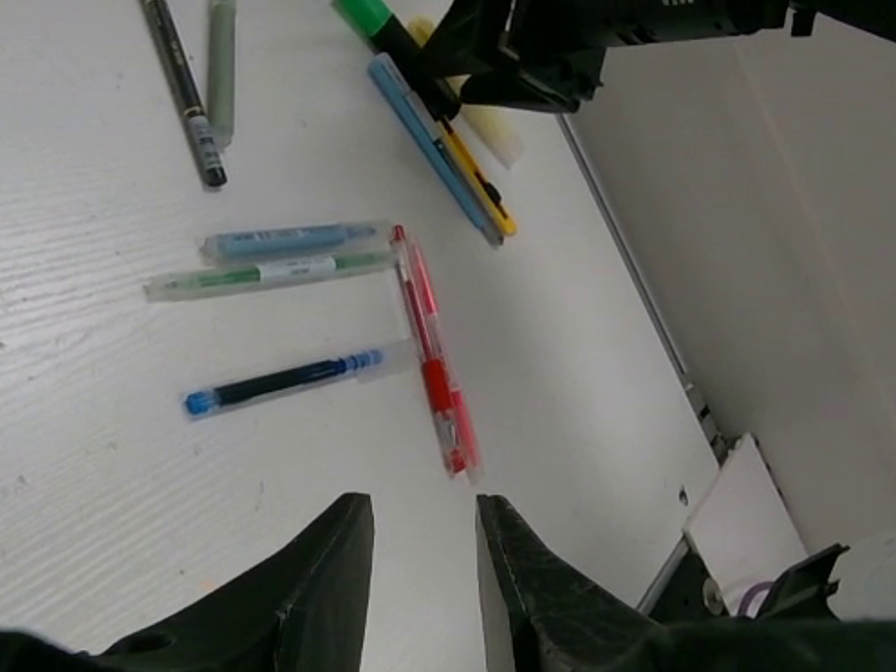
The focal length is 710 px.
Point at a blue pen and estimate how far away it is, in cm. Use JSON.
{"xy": [385, 76], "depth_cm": 43.9}
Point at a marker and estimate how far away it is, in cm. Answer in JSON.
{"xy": [391, 356], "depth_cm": 39.1}
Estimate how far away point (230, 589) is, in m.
0.093
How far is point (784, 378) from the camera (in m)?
0.663
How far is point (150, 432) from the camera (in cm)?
28.8
